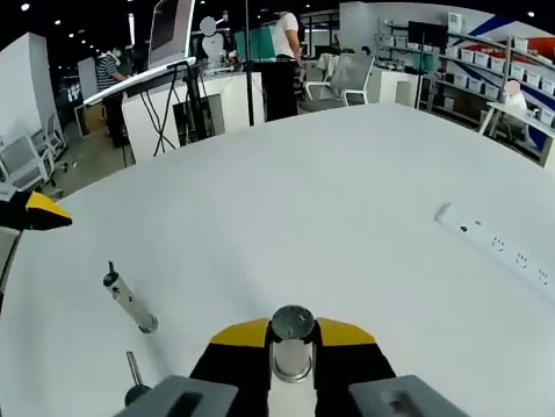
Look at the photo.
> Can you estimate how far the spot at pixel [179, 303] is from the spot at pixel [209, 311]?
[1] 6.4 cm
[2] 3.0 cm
[2]
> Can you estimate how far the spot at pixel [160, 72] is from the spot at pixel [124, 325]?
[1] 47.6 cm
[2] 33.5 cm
[1]
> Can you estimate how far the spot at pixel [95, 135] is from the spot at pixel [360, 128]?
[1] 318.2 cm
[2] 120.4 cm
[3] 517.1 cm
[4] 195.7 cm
[3]
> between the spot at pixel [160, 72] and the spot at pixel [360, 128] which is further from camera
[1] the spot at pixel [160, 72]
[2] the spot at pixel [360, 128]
[2]
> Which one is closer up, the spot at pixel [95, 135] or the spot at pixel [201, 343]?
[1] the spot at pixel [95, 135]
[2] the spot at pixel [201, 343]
[2]
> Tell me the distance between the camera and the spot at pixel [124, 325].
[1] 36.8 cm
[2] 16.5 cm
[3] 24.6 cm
[2]
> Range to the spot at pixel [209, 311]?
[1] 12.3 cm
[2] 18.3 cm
[2]
